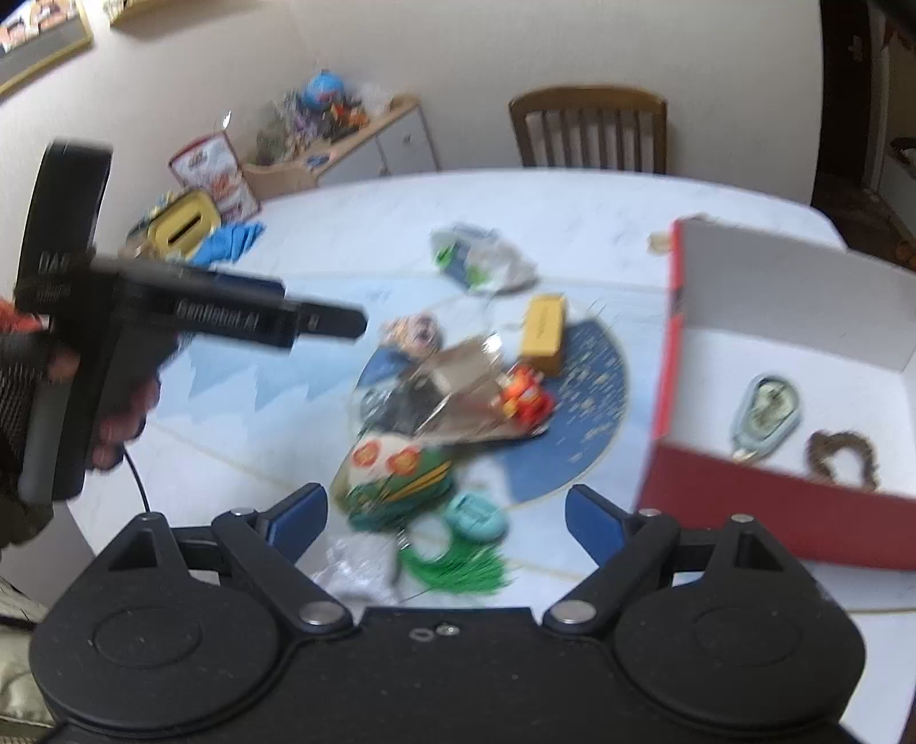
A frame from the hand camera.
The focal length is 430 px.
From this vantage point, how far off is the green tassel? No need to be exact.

10 inches

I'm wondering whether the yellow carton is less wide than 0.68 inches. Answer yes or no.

No

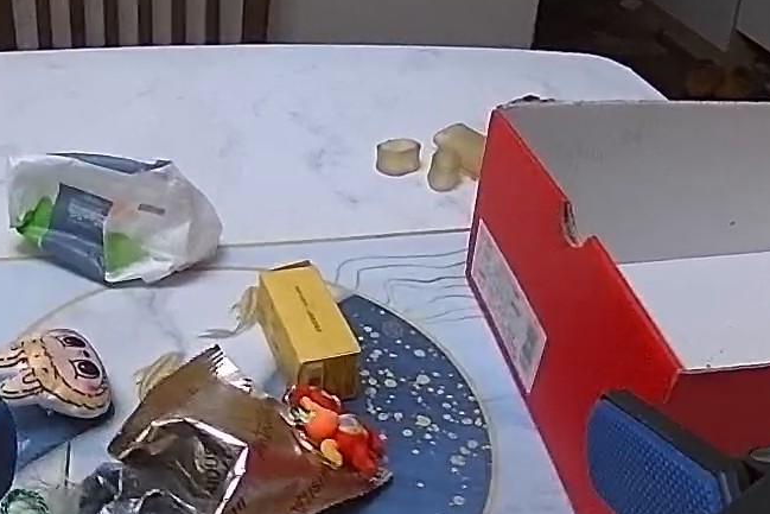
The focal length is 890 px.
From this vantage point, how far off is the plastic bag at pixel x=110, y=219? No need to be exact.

19 inches

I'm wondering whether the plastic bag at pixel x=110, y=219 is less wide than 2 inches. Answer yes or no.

No

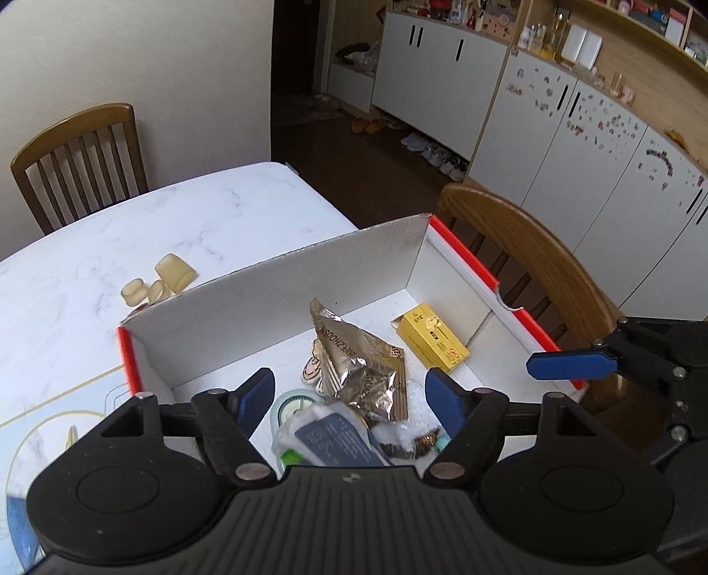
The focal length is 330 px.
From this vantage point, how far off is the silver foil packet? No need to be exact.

9 inches

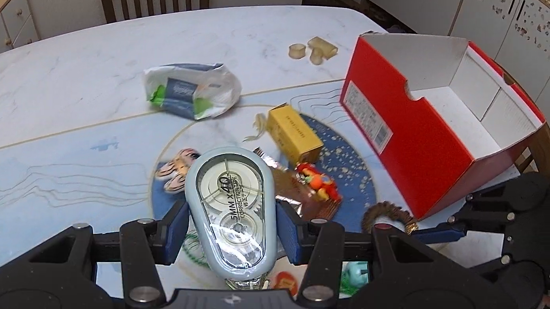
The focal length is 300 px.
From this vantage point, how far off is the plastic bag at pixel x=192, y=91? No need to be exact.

14 inches

